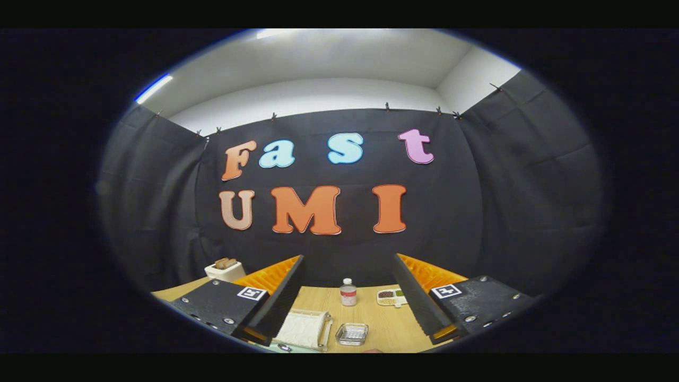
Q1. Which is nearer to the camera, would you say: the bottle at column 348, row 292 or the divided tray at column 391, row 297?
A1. the bottle

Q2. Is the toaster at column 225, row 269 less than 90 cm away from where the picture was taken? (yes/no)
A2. yes

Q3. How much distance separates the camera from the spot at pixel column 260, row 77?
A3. 110.7 cm

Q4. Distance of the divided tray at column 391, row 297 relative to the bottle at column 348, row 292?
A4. 26.2 cm

